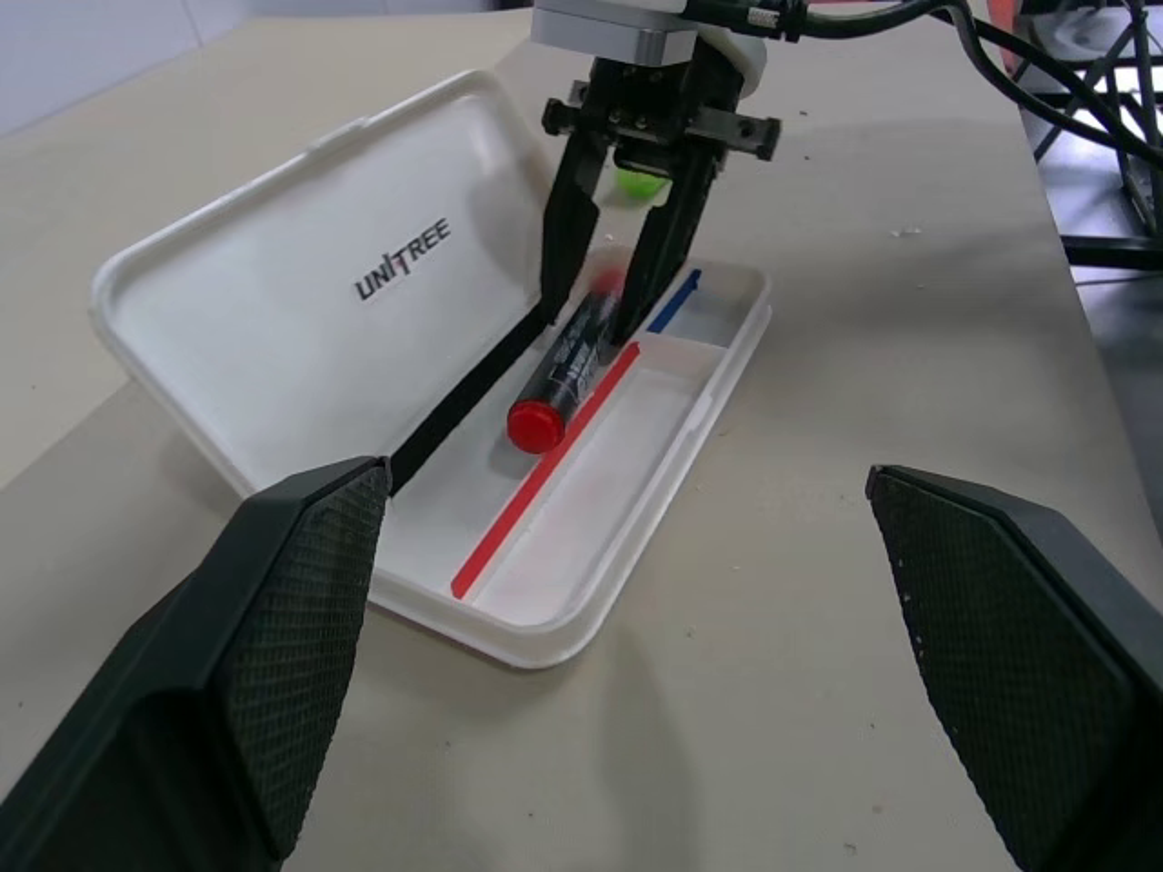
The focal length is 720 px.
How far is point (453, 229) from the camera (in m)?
0.279
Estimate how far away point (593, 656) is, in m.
0.196
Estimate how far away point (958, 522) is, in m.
0.081
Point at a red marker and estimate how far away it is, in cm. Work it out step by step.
Location: (567, 360)
Edges: (551, 348), (595, 373)
Size in the image = √((595 - 551)² + (373 - 348)²) = 51 px
Actual size ≈ 1.9 cm
Distance = focal length × actual size / size in the image = 720 × 1.9 / 51 = 26.8 cm
